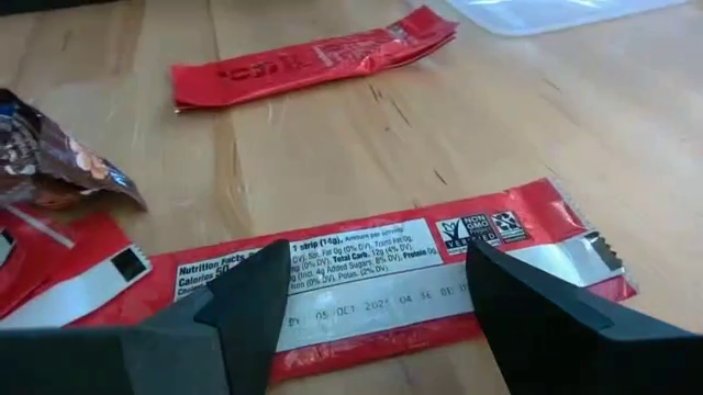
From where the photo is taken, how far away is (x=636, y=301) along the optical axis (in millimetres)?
108

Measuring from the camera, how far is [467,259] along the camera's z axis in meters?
0.107

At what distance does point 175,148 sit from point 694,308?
197 mm

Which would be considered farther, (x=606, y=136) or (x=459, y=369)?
(x=606, y=136)

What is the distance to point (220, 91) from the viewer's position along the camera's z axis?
0.575 ft

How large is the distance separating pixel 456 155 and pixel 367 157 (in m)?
0.038

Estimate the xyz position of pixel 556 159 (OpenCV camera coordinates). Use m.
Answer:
(0.086, -0.016, 0.148)

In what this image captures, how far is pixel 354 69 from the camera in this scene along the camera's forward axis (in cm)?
18.4

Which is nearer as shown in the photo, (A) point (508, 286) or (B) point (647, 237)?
(A) point (508, 286)

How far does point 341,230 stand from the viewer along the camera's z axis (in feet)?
0.410

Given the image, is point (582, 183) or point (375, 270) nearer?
point (375, 270)

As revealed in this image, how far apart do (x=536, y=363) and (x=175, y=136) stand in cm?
16.1

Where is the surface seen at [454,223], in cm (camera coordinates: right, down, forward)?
(3.7, 0.9, 12.6)

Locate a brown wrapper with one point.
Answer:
[55, 159]

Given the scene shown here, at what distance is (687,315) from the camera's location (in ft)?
0.347

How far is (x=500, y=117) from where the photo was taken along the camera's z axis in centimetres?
16.6

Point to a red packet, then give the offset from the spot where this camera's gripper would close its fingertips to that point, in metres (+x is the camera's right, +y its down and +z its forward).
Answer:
(383, 273), offset (0.000, 0.005, 0.005)

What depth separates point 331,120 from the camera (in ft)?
0.549

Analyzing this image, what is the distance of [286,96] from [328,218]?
8.2 cm
